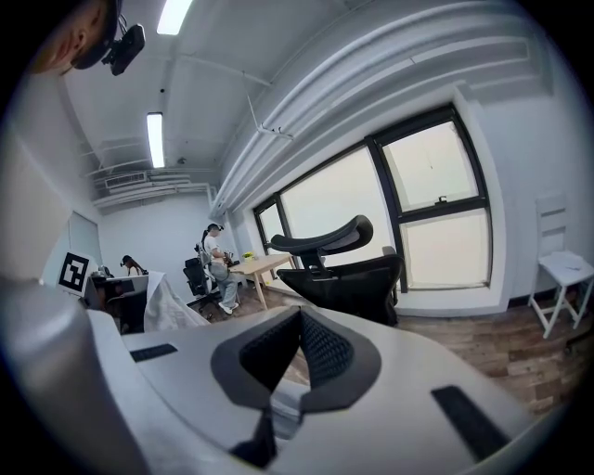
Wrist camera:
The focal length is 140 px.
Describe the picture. A fisheye view from a gripper camera shows a white-walled office with black office chairs, a wooden table, large windows, a wood-look floor and people in the room.
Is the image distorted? Yes, it has strong fisheye distortion with dark, rounded corners.
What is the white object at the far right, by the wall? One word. Chair
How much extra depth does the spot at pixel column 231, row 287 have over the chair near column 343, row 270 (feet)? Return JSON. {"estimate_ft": 5.4}
